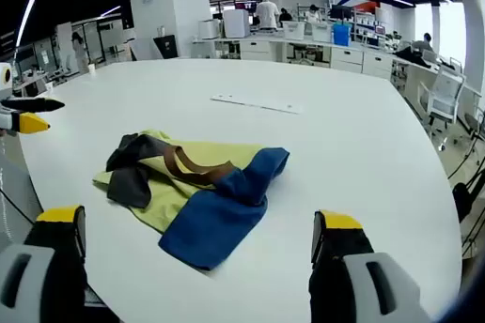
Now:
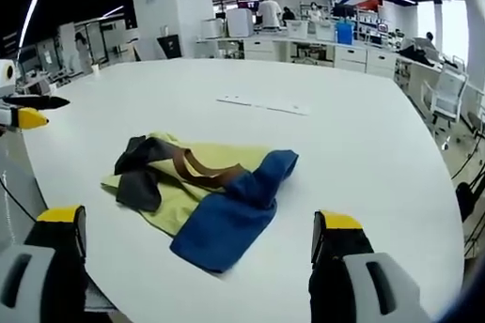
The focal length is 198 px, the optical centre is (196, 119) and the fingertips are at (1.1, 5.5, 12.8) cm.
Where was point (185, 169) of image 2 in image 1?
[176, 166]
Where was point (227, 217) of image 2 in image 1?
[217, 214]
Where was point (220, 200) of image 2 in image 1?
[210, 197]
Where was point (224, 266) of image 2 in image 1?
[212, 263]
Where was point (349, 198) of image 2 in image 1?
[342, 196]
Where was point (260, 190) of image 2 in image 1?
[250, 187]
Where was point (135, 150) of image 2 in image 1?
[127, 147]
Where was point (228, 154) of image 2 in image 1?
[219, 151]
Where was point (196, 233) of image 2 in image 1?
[185, 229]
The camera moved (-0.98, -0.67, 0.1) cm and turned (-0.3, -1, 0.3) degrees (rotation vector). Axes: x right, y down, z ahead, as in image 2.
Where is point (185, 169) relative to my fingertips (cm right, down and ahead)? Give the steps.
Same point in image 1: (176, 166)
Lens distortion: small
With the camera's turn undone = (176, 166) rotated by (0.3, 1, -0.3) degrees = (180, 165)
Shift in x = 180 - 185 = -5 px, too small to triangulate
Depth by eye: about 31.9 cm
Right of the camera: about -1.8 cm
Down from the camera: about 8.3 cm
Offset = (right, down, depth) - fingertips = (-1.8, 8.3, 31.9) - (1.1, 5.5, 12.8) = (-2.9, 2.8, 19.1) cm
Would the fingertips close on that exact spot? no
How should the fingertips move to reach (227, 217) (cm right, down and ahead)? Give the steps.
Same point in image 1: (217, 214)
Lens distortion: too large to triangulate
Depth by eye: about 24.5 cm
Right of the camera: about 4.3 cm
Down from the camera: about 13.5 cm
Offset = (right, down, depth) - fingertips = (4.3, 13.5, 24.5) - (1.1, 5.5, 12.8) = (3.2, 8.0, 11.7) cm
Would the fingertips close on that exact spot? no
